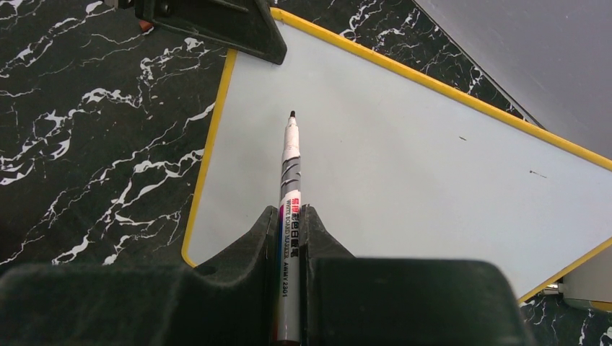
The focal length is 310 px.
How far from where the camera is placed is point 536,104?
1.820ft

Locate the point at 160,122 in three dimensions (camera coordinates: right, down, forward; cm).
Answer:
(-18.3, -6.7, 39.0)

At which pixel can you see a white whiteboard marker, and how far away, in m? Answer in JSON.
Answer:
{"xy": [290, 165], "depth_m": 0.157}

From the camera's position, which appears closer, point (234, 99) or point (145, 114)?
point (234, 99)

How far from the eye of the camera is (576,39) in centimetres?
45.5

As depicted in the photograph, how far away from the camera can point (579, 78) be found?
0.488 m

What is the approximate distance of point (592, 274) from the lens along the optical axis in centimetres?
39.0

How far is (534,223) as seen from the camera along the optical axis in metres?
0.260

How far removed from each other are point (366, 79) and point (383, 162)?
0.067m

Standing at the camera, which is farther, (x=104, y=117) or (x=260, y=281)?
(x=104, y=117)

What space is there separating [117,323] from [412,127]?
0.723 feet

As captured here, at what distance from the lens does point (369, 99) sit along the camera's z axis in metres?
0.214

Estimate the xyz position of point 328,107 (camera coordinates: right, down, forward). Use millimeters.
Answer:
(16, -49, 220)

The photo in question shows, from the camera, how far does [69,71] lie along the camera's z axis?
0.376 m

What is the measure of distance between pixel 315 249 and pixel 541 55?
1.954 feet

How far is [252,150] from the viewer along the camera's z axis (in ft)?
0.796

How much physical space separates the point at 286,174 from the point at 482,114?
0.148m

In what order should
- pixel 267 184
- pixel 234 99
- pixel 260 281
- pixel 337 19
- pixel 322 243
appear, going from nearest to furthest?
pixel 260 281, pixel 322 243, pixel 234 99, pixel 267 184, pixel 337 19
